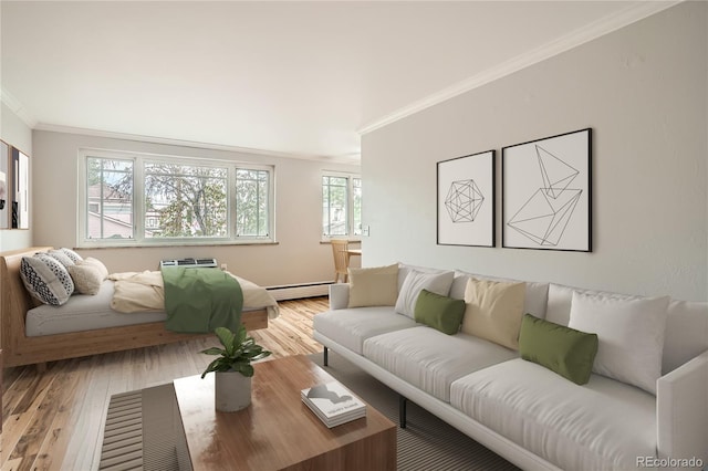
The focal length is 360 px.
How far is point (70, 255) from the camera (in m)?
3.797
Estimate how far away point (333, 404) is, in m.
1.604
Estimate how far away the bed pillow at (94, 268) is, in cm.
379.1
